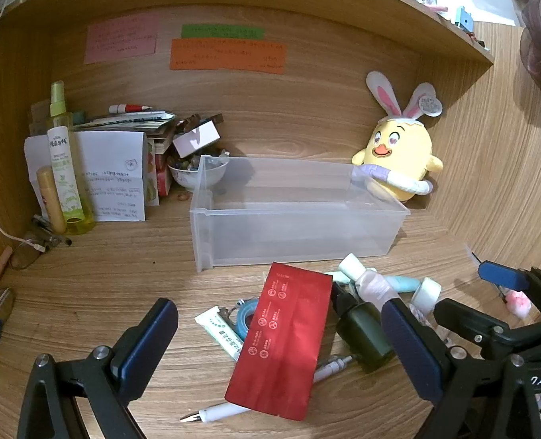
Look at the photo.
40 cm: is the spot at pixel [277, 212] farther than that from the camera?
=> no
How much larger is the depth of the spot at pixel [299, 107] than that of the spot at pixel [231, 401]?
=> 32.7 cm
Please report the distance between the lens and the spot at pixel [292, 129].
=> 47.4 cm
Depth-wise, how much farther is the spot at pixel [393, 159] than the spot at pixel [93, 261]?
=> 15.7 cm
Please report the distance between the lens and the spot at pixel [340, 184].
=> 41.9 cm
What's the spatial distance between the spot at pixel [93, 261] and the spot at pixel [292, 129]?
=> 42.0 cm
